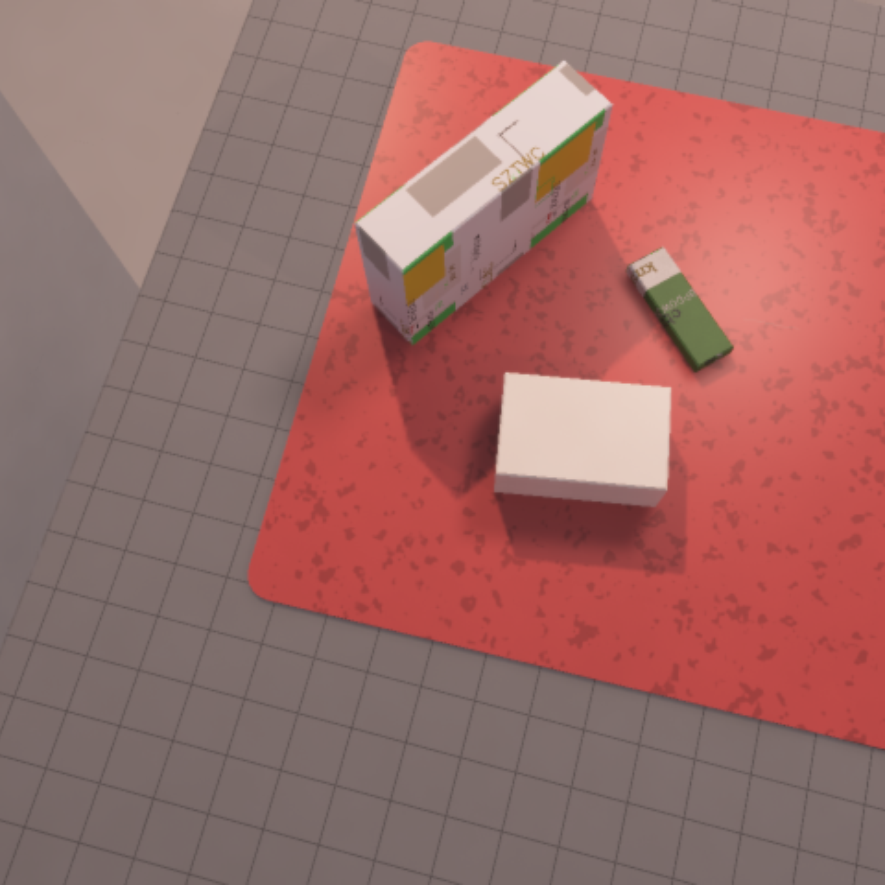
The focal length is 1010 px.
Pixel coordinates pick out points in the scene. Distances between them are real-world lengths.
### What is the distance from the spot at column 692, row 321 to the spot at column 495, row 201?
108 mm.

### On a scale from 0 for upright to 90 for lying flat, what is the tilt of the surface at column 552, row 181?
0 degrees.

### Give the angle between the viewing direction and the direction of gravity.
17 degrees.

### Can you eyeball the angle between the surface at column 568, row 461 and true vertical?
90 degrees.

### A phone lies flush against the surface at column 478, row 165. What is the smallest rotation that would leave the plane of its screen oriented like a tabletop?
0 degrees.

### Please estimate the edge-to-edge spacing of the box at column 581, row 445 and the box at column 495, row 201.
43 mm.

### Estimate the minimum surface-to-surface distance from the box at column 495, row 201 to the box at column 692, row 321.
37 mm.

